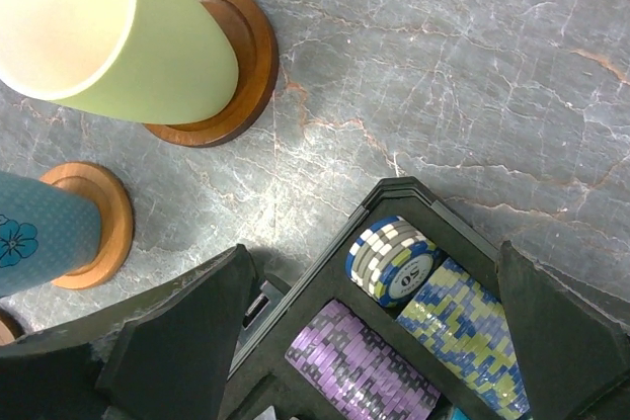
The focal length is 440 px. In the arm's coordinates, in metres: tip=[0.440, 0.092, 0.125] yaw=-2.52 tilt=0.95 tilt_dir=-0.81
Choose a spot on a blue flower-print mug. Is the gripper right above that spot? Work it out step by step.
Blue flower-print mug: pixel (26, 227)
Going straight down, the gripper lands at: (394, 248)
Offset right in the picture ≈ -0.201 m
Offset up in the picture ≈ 0.009 m
Picture right, in the arm's axes = (cos(yaw), sin(yaw)) = (cos(-2.52), sin(-2.52)) = (-0.813, -0.582)
Picture up, in the arm's axes = (-sin(yaw), cos(yaw)) = (0.582, -0.813)
Move = offset right * picture right + offset up * picture up = -0.201 * (-0.813, -0.582) + 0.009 * (0.582, -0.813) = (0.169, 0.110) m
Target = tip + move = (0.440, 0.092) + (0.169, 0.110) = (0.609, 0.202) m
Distance to move = sqrt(0.169^2 + 0.110^2) = 0.202 m
Lined up (within 0.02 m)? 0.202 >= 0.02, so no
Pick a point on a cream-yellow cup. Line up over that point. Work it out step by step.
Cream-yellow cup: pixel (97, 37)
Going straight down, the gripper lands at: (394, 248)
Offset right in the picture ≈ -0.144 m
Offset up in the picture ≈ 0.102 m
Picture right, in the arm's axes = (cos(yaw), sin(yaw)) = (cos(-2.52), sin(-2.52)) = (-0.813, -0.582)
Picture up, in the arm's axes = (-sin(yaw), cos(yaw)) = (0.582, -0.813)
Move = offset right * picture right + offset up * picture up = -0.144 * (-0.813, -0.582) + 0.102 * (0.582, -0.813) = (0.176, 0.001) m
Target = tip + move = (0.440, 0.092) + (0.176, 0.001) = (0.616, 0.093) m
Distance to move = sqrt(0.176^2 + 0.001^2) = 0.176 m
Already lined up (within 0.02 m)? 0.176 >= 0.02, so no
